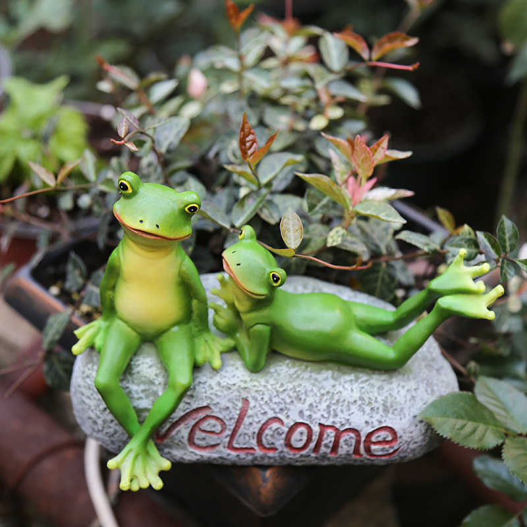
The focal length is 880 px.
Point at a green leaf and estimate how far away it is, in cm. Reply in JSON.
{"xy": [464, 421], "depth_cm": 41.5}
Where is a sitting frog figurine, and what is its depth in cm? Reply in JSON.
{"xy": [151, 314], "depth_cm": 39.7}
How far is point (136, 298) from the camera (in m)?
0.394
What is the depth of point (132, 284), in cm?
39.2
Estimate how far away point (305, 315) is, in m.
0.400
